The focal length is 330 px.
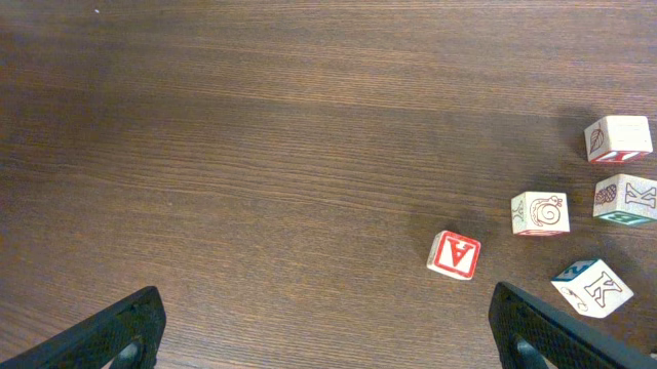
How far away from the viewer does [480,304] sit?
27.3 centimetres

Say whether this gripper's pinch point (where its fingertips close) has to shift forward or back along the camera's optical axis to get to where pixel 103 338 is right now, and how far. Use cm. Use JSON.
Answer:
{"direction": "back", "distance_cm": 2.5}

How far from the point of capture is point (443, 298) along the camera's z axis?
278mm

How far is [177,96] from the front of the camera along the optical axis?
1.200 feet

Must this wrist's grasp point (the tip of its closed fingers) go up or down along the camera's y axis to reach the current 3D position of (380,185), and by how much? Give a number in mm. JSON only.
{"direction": "up", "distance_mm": 34}

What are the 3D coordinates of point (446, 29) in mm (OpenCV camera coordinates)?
(125, -167, 352)

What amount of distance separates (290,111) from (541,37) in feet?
0.88

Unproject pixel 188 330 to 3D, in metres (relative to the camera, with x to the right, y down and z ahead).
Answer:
(-0.124, 0.128, 0.293)

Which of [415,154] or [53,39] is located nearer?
[415,154]

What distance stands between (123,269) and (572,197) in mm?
416

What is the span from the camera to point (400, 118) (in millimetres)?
329

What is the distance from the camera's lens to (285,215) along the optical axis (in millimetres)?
313

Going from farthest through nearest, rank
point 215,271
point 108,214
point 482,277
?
point 108,214 → point 215,271 → point 482,277

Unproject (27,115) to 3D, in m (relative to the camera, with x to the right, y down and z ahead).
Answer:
(-0.348, -0.082, 0.381)

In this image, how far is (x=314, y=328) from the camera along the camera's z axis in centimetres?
28.2

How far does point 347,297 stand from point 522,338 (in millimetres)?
217

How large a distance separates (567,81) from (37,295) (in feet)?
1.81

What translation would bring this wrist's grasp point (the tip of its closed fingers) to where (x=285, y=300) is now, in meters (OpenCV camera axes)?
(-0.036, 0.067, 0.196)

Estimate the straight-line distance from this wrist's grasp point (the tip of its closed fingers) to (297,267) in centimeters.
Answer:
20.9

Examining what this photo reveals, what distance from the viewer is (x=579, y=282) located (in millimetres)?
243

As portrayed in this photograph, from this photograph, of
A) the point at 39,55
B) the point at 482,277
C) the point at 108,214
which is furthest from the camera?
the point at 39,55

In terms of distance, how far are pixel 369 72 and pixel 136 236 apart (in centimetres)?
28.6

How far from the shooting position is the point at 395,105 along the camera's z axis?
0.33 meters

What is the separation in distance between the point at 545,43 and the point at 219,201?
14.33 inches

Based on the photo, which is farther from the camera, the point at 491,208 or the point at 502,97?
the point at 502,97

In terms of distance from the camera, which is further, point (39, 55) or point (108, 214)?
point (39, 55)

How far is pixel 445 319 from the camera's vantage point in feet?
0.90
